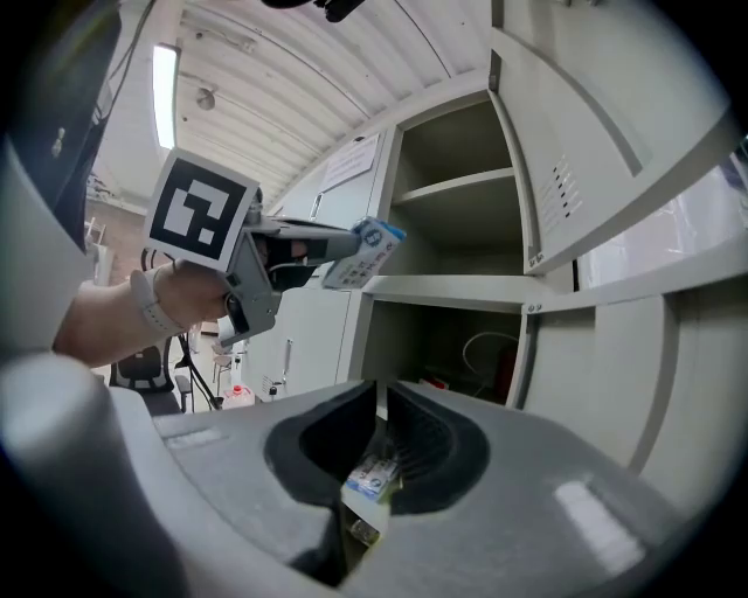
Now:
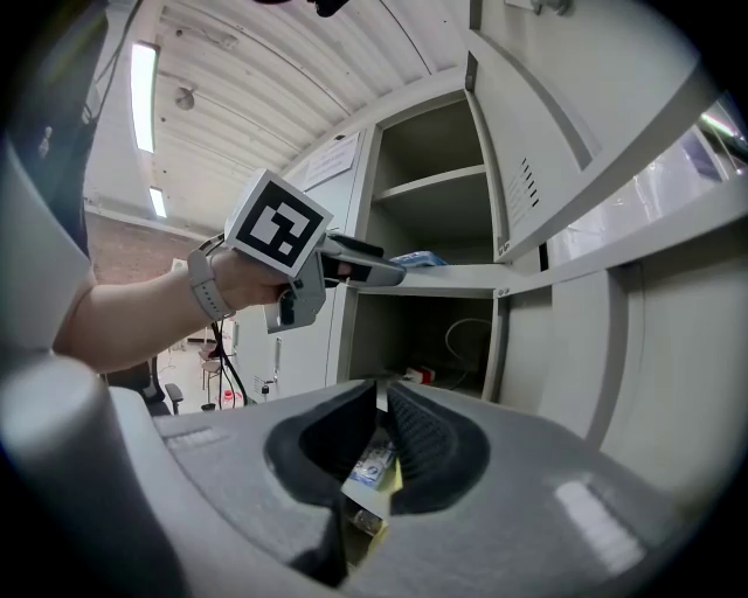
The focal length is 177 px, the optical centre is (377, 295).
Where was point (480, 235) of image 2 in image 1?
[508, 242]
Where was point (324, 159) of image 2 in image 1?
[343, 160]
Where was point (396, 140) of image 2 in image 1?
[417, 142]
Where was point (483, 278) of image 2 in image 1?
[510, 291]
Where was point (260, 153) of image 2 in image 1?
[279, 154]
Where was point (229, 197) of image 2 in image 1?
hidden
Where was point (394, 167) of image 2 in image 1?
[415, 169]
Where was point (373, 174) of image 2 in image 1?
[393, 176]
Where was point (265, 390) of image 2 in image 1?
[273, 391]
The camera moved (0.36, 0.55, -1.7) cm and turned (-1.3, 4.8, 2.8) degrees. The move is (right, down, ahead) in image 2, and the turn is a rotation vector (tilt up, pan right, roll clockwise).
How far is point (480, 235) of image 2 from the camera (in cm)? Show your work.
In image 1: (508, 242)
Lens distortion: too large to triangulate
Estimated depth ≈ 51.2 cm
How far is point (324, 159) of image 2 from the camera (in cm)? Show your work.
In image 1: (343, 160)
Lens distortion: too large to triangulate
Estimated depth ≈ 46.3 cm
